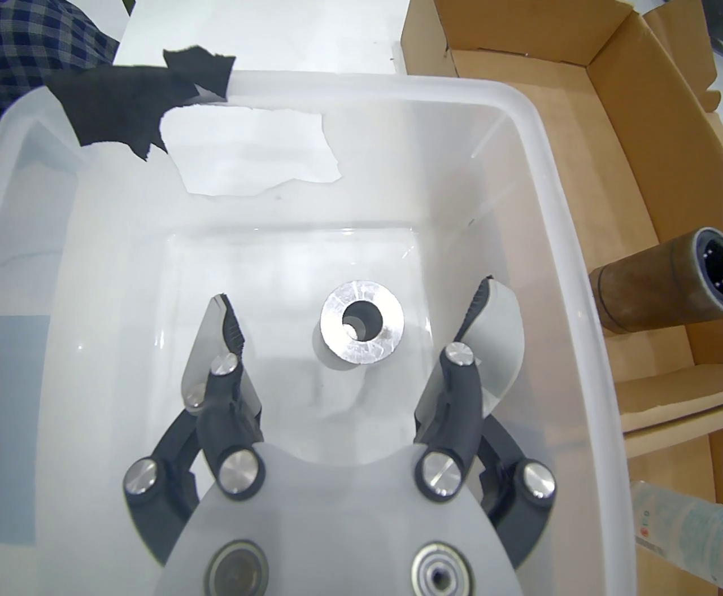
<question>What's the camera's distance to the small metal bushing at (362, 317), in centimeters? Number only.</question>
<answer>12.9</answer>
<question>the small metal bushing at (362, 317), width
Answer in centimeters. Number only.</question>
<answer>3.8</answer>
